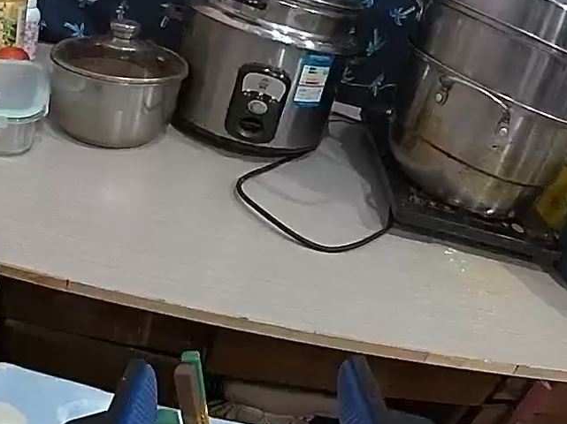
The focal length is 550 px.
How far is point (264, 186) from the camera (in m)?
0.71
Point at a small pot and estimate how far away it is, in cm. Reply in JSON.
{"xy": [112, 87], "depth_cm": 65.0}
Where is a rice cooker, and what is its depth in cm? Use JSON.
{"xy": [270, 44], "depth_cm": 66.9}
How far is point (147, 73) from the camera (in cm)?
67.1
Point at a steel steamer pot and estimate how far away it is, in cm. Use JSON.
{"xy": [506, 76], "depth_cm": 58.5}
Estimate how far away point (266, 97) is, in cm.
70.1
